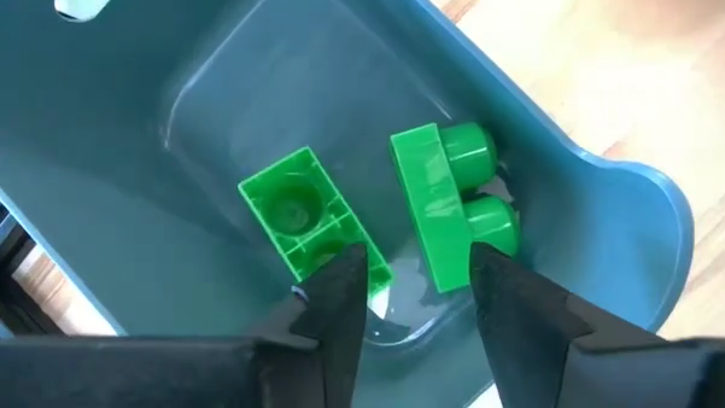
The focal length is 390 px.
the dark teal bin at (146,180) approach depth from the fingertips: 6.7 centimetres
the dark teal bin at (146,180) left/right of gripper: left
